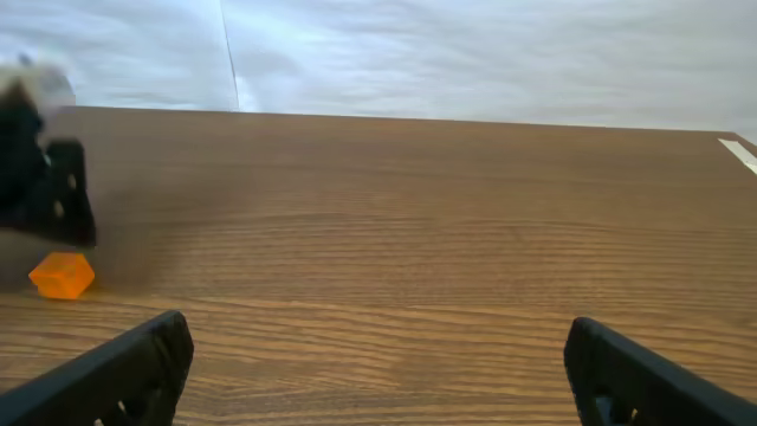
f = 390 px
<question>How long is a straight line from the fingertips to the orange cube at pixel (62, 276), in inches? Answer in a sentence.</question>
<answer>The orange cube at pixel (62, 276) is located 12.6 in from the end effector's fingertips.</answer>
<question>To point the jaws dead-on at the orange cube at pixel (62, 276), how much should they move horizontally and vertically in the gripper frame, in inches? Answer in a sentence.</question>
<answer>The sideways and vertical offset from the gripper's axis to the orange cube at pixel (62, 276) is 9.8 in to the left and 4.3 in down.</answer>
